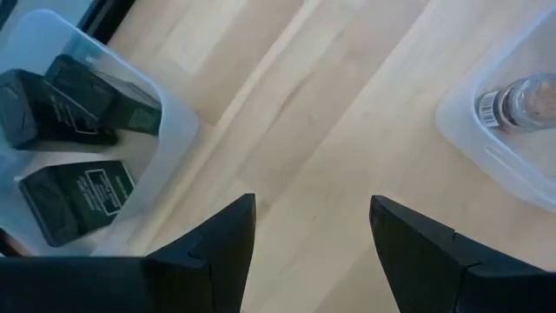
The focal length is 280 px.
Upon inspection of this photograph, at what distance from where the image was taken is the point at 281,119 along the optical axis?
0.27m

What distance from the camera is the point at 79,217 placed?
21.1 cm

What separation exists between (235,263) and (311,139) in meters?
0.20

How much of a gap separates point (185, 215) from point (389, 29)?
0.881 ft

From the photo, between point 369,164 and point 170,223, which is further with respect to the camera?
point 170,223

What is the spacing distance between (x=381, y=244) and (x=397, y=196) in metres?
0.18

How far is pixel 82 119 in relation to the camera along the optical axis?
0.25 m

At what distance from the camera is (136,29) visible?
0.29 meters

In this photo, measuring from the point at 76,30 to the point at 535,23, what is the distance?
39.3 centimetres

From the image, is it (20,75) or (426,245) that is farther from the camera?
(20,75)

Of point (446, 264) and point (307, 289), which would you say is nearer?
point (446, 264)

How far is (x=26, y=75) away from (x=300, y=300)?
0.995 ft

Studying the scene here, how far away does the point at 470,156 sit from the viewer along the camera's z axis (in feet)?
0.83

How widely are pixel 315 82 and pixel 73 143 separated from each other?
0.726 feet

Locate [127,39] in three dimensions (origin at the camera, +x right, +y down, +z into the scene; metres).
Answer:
(-0.161, -0.126, 0.292)

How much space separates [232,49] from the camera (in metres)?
0.28

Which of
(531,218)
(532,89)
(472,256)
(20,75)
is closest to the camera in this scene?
(472,256)

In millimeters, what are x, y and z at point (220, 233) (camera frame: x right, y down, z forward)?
(-15, 19, 72)

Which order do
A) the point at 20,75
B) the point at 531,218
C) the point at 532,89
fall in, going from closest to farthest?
1. the point at 532,89
2. the point at 20,75
3. the point at 531,218

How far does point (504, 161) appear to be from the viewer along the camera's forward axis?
25.0 centimetres

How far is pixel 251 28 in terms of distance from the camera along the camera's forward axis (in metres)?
0.28

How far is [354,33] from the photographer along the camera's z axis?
26.3cm

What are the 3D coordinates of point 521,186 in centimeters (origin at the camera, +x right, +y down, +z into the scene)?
(21.5, 2.4, 24.8)
